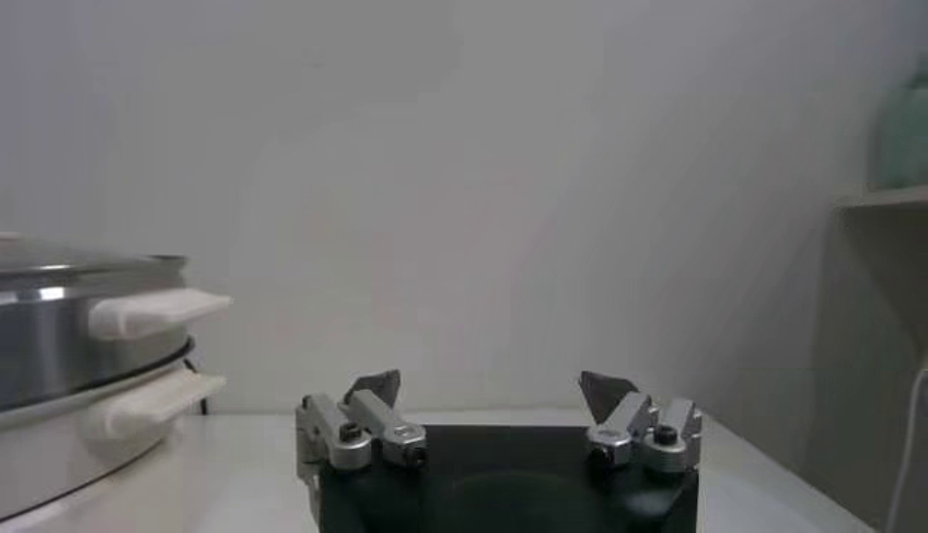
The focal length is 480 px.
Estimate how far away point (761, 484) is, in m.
0.45
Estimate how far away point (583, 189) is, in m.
0.63
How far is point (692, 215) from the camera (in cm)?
64.3
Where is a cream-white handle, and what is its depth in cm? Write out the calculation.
Location: (139, 315)
Endpoints: (88, 324), (231, 301)
Size in pixels = sqrt((231 - 88)**2 + (324 - 301)**2) = 145 px
Physical size ~ 9.3 cm
Depth = focal length * physical size / size in pixels = 480 * 9.3 / 145 = 30.8 cm
